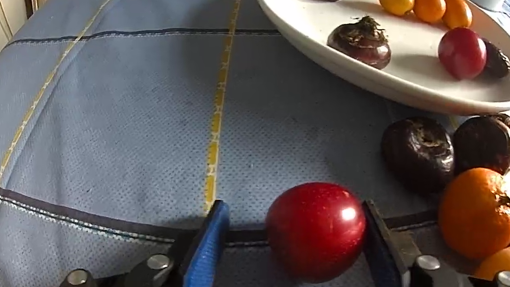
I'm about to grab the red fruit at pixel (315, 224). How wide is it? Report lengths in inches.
roughly 1.4in

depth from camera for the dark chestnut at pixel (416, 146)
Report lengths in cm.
Its depth is about 13.7cm.

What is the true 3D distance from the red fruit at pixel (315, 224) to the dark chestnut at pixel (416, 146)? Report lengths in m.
Looks like 0.076m.

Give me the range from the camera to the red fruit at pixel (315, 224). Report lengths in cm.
Approximately 9.2cm.

